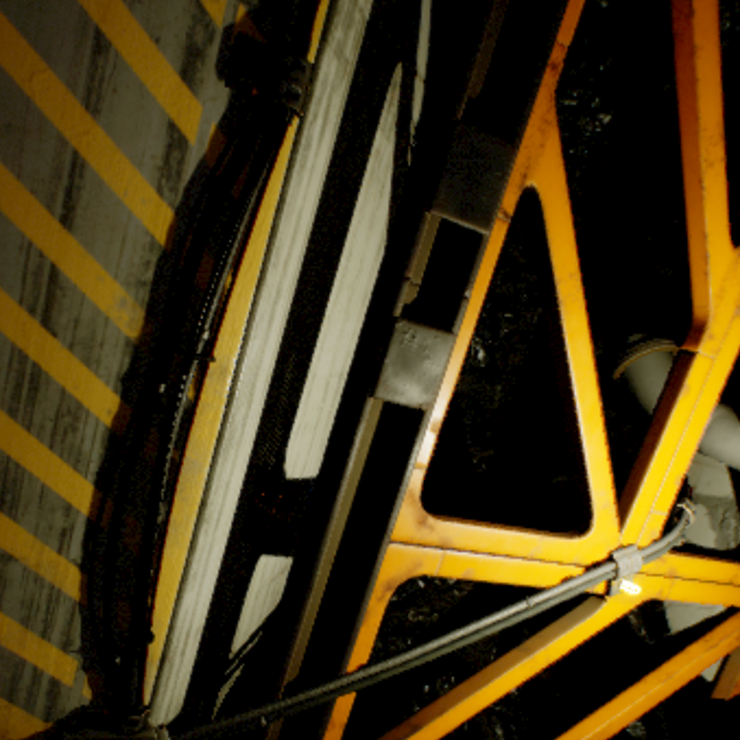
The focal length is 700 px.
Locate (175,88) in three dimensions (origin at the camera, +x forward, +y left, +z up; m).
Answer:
(3.31, 0.90, 1.24)

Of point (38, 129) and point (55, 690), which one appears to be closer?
point (38, 129)

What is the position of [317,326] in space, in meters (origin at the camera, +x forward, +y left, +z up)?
(4.73, 0.37, 0.26)

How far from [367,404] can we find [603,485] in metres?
2.18

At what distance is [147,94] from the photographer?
3.25 meters

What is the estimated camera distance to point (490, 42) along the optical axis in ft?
14.1

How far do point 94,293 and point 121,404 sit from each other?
554 millimetres

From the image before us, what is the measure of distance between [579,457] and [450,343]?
1572 mm

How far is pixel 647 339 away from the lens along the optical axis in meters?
7.72

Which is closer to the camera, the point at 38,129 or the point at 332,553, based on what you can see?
the point at 38,129

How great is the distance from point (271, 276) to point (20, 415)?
1.46m

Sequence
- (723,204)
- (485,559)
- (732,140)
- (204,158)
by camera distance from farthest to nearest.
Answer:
(732,140) > (723,204) > (485,559) > (204,158)

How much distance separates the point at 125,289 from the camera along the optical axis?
10.9ft

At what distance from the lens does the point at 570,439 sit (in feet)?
17.2

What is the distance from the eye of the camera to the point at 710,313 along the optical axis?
5519mm

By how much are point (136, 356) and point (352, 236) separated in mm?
1989

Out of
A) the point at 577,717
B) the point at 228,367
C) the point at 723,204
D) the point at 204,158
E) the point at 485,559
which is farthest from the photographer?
the point at 577,717

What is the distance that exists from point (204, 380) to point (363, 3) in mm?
2072

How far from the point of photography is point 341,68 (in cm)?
391

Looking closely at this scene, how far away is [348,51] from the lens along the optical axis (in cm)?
393

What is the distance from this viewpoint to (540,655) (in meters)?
5.43

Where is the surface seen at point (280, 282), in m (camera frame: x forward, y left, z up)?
(3.88, 0.51, 0.45)

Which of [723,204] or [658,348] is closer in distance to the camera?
[723,204]
